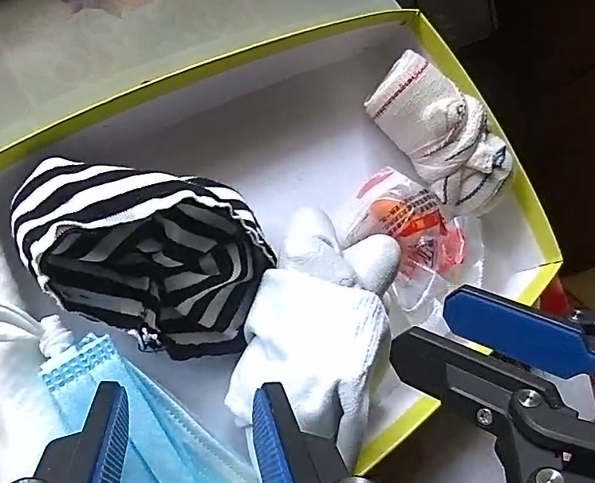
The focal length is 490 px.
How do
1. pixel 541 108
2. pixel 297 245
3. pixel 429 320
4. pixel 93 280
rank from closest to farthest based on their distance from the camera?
pixel 93 280, pixel 297 245, pixel 429 320, pixel 541 108

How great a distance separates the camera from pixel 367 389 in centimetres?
14.6

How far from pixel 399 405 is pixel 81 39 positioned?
0.21 meters

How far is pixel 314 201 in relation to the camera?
8.37 inches

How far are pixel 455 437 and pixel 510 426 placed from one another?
4.92 inches

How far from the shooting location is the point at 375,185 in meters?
0.21

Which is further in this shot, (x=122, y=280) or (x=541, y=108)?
(x=541, y=108)

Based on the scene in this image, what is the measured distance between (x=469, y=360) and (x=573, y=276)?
0.93 meters

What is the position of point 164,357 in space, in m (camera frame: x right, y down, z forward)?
(-0.047, 0.042, 0.167)

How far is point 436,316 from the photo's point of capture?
0.642 feet

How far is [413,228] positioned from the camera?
197 mm

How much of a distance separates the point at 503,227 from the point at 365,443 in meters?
0.15

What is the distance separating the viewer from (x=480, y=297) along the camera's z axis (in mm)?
165

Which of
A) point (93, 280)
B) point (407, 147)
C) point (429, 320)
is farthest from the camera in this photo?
point (407, 147)

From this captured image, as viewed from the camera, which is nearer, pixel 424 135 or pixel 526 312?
pixel 526 312

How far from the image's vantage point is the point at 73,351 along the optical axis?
12.8 cm

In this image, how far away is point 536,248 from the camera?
24.6 centimetres

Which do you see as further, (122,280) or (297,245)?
(297,245)

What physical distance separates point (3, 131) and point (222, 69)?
91mm

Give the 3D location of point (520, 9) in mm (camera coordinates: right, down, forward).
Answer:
(407, -396, 725)

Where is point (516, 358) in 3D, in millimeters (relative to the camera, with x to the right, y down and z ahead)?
(79, 39, 158)

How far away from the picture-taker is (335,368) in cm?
14.2

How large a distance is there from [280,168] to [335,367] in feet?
0.32
